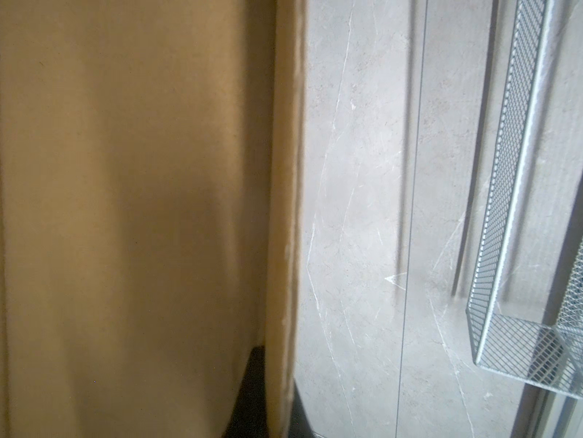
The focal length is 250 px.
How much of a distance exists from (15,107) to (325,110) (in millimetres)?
335

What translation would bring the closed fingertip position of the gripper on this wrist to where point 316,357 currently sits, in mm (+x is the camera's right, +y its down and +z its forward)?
(61, 225, 433)

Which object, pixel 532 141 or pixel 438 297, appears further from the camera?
pixel 438 297

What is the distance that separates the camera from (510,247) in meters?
0.344

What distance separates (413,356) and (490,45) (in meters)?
0.429

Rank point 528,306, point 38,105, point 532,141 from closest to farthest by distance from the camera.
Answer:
point 38,105 → point 532,141 → point 528,306

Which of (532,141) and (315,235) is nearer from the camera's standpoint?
(532,141)

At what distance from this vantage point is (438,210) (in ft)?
1.182

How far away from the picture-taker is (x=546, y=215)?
322 mm

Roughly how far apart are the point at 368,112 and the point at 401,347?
14.63 inches

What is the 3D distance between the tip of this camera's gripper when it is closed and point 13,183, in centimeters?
15.3

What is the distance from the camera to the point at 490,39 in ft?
0.954

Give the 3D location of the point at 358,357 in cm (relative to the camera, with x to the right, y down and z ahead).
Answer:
(12.7, 25.1, 48.8)

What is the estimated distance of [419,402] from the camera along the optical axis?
46.9 cm

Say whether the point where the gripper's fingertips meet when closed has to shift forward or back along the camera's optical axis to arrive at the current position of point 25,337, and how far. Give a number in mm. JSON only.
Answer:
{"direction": "forward", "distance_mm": 25}

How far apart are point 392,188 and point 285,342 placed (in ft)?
1.116

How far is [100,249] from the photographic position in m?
0.107

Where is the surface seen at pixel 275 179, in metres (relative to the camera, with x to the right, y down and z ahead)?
(-0.005, -0.011, 0.074)

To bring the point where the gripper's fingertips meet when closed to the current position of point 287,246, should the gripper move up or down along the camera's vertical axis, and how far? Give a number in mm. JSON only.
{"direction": "up", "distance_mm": 43}

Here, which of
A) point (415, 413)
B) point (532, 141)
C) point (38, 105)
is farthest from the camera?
point (415, 413)

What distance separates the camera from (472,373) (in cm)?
41.5

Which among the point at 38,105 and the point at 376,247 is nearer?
the point at 38,105

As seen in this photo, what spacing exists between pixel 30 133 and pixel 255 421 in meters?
0.158

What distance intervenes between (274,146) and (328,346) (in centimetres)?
51.2

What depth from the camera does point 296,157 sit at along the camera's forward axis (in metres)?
0.071

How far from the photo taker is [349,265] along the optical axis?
1.425ft

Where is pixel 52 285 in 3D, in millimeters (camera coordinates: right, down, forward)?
(-121, 31, 113)
